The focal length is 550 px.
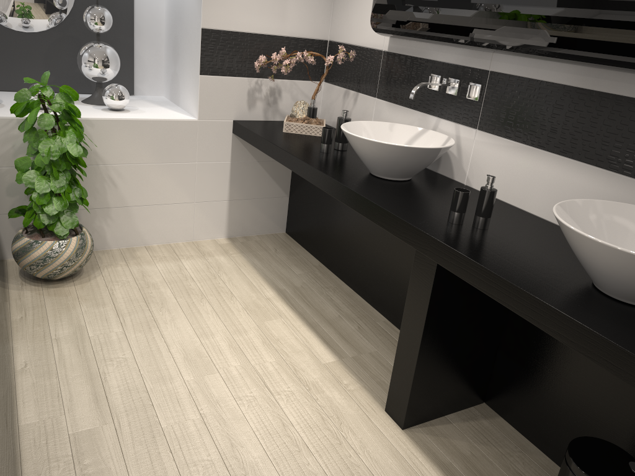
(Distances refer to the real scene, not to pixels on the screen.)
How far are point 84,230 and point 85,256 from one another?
160 mm

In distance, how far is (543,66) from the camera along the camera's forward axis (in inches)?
90.7

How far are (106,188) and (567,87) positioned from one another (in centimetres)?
261

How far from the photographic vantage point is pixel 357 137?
2.51 m

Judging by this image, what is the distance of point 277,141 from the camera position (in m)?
3.20

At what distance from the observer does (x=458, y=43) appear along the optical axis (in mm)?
2535

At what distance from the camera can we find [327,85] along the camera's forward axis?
3.81 meters

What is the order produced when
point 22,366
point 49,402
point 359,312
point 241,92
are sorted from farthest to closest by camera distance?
point 241,92
point 359,312
point 22,366
point 49,402

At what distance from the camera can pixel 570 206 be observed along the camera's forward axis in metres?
1.86

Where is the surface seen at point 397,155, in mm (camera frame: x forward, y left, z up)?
(2482, -360, 292)

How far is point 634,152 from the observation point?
2.00 meters

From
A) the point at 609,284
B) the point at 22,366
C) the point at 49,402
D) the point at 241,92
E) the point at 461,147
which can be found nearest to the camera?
the point at 609,284

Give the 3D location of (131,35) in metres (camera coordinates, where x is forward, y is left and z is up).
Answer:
(3.90, 1.32, 1.31)

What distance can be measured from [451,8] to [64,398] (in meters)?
2.30

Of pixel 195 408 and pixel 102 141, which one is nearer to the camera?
pixel 195 408

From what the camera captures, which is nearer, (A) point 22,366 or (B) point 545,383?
(B) point 545,383

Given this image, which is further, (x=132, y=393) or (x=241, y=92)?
(x=241, y=92)

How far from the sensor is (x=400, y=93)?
3.14 metres

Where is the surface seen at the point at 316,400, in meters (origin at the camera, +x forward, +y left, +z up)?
(2.38, 0.00, -0.78)

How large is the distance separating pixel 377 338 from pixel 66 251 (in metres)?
1.73

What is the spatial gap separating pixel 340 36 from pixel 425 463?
265cm

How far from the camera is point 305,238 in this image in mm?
3880

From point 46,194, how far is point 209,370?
129 centimetres
